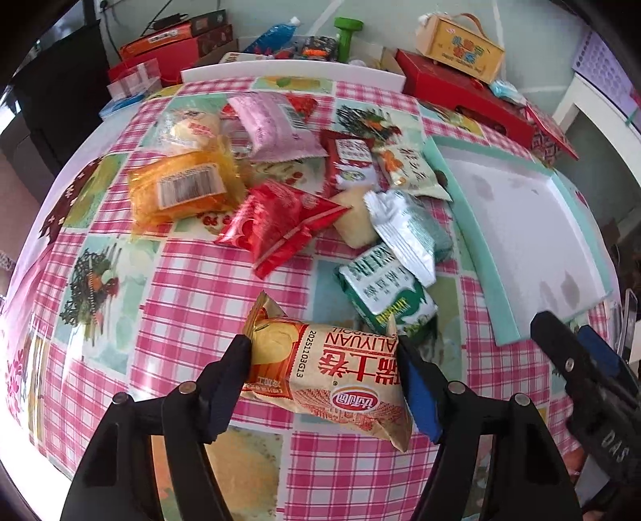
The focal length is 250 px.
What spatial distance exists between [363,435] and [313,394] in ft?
0.241

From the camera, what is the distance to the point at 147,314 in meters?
0.152

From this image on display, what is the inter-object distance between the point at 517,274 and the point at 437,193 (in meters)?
0.119

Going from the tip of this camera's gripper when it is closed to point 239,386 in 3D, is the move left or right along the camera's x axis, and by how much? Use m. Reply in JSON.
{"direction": "left", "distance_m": 0.033}

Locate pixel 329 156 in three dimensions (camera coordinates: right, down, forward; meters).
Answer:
(0.009, -0.105, 0.199)

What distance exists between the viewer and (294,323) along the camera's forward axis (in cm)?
11.2

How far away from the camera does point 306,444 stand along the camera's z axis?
0.127m

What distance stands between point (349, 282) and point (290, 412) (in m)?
0.089

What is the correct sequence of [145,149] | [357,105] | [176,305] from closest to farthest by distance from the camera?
1. [176,305]
2. [145,149]
3. [357,105]

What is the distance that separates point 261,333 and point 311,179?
154 millimetres

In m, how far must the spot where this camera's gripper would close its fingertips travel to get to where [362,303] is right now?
0.037

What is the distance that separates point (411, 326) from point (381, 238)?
0.068 metres

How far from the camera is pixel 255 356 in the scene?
0.107 meters

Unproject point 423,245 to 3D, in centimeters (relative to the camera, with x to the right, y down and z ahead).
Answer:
(6.4, -1.8, 14.1)

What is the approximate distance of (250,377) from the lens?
103 mm

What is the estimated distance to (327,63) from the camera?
29.4 cm

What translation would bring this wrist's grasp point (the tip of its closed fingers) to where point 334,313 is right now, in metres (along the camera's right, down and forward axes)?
(0.011, -0.009, 0.035)

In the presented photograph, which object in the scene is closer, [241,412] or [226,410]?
[226,410]

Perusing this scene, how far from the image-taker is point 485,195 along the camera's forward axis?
0.232 m

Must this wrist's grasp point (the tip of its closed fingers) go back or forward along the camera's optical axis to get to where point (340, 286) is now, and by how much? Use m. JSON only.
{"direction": "forward", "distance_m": 0.044}

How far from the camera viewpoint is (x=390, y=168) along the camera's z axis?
209 millimetres

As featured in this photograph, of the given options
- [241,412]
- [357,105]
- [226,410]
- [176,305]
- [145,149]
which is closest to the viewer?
[226,410]

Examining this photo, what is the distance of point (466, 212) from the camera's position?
18.9 centimetres

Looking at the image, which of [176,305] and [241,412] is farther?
[176,305]

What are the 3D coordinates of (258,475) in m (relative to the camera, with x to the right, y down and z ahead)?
(-0.038, 0.126, 0.114)

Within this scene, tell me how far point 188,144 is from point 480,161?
34.5 centimetres

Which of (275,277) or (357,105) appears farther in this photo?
(357,105)
